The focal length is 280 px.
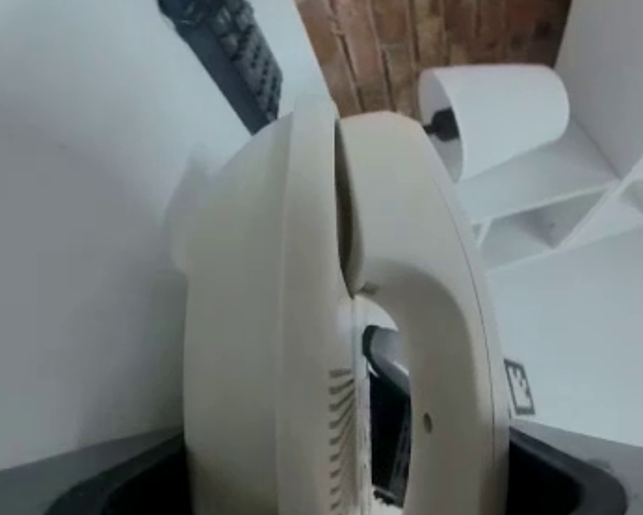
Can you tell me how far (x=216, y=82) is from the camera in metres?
0.215

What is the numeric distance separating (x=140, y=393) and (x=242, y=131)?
0.229 m

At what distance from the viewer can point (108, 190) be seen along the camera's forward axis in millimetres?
104

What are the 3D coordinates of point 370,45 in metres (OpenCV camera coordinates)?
(0.076, -0.356, 0.415)

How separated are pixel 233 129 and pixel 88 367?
0.213 metres

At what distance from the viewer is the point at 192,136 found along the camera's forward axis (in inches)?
6.74

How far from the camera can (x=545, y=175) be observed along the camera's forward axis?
0.364 m

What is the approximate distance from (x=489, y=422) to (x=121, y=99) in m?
0.194

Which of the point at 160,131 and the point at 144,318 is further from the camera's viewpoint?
the point at 160,131

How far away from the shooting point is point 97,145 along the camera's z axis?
0.100 meters

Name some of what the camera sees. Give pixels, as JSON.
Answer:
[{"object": "handset", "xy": [454, 428]}]

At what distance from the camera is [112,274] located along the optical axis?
0.100m

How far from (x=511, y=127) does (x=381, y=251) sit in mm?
345

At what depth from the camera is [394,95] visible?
507mm

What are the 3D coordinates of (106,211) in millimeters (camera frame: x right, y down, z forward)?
(-88, -21, 102)

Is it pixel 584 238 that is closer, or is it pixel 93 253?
pixel 93 253

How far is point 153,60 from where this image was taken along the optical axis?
143 millimetres

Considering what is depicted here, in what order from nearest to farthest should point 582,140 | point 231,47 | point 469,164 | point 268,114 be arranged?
1. point 231,47
2. point 268,114
3. point 469,164
4. point 582,140
